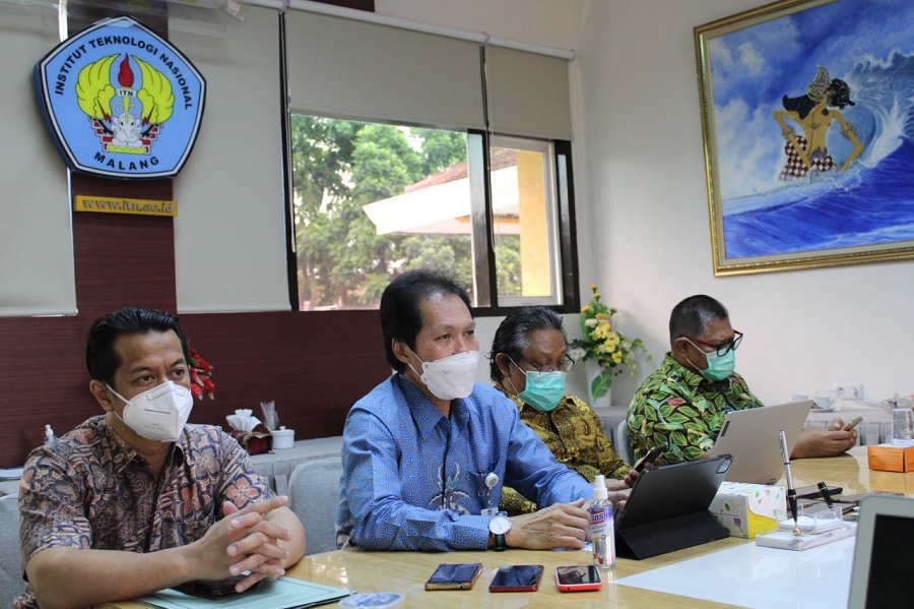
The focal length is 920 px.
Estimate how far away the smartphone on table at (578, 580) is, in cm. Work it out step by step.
Edges: (555, 580), (601, 578)
Physical span: about 8.0 cm
Span in the image = sqrt((601 - 555)^2 + (580 - 578)^2) = 46 px
Depth = focal length * physical span / span in the image = 920 * 8.0 / 46 = 160.0 cm
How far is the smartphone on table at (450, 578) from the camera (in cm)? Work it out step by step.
Edges: (424, 588), (481, 564)
Physical span: about 11.1 cm
Span in the image = sqrt((481 - 424)^2 + (588 - 564)^2) = 62 px
Depth = focal length * physical span / span in the image = 920 * 11.1 / 62 = 164.7 cm
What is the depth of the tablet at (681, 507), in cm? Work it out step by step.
Edges: (616, 551), (727, 529)
Physical span: about 23.1 cm
Span in the image = sqrt((727 - 616)^2 + (551 - 529)^2) = 113 px
Depth = focal length * physical span / span in the image = 920 * 23.1 / 113 = 188.1 cm
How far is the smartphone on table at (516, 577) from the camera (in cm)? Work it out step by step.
Edges: (492, 579), (541, 578)
Physical span: about 8.7 cm
Span in the image = sqrt((541 - 492)^2 + (579 - 578)^2) = 49 px
Depth = focal length * physical span / span in the image = 920 * 8.7 / 49 = 163.3 cm
